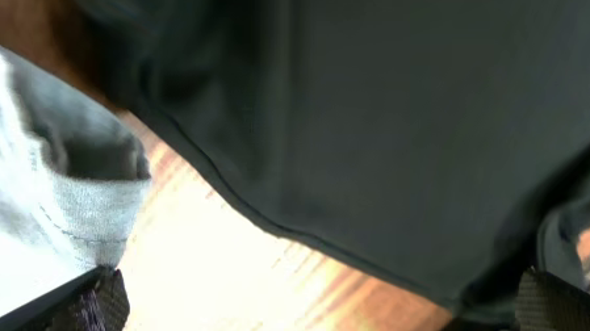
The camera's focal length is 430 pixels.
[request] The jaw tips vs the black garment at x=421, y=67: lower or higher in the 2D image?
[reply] In the 2D image, the jaw tips appear lower than the black garment at x=421, y=67.
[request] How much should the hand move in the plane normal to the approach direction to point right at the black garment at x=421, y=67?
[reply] Shift 41 millimetres to the right and 21 millimetres up.
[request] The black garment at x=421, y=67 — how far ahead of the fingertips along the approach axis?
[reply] About 104 millimetres along the axis.
